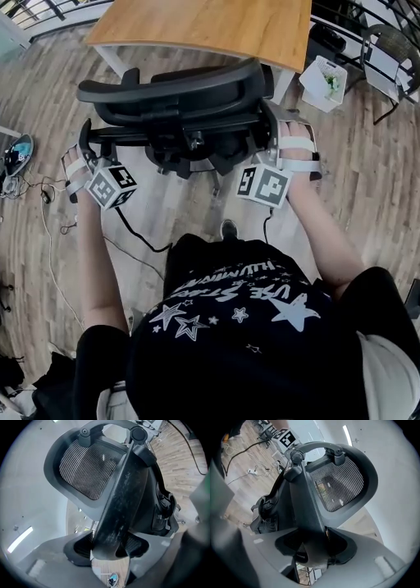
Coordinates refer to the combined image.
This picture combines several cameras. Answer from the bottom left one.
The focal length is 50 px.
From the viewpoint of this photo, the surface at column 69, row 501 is 165 cm away.
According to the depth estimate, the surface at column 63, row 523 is 171 cm from the camera.
